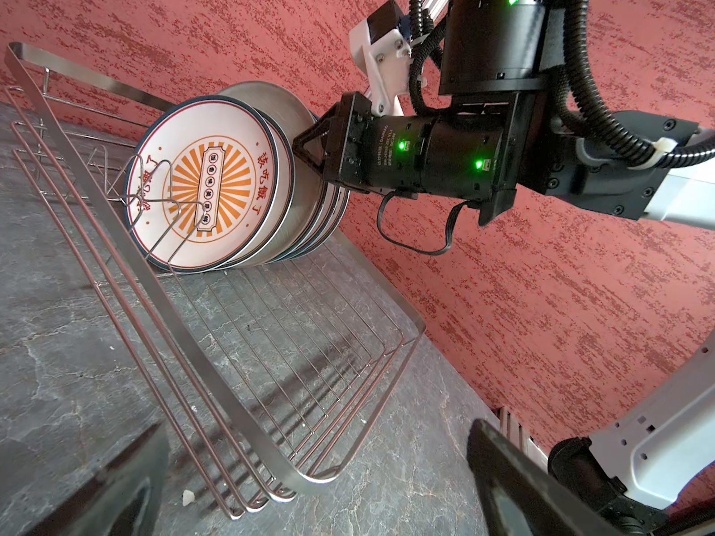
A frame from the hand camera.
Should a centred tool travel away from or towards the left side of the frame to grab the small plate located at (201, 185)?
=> towards
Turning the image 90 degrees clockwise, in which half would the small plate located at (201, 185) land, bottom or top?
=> top
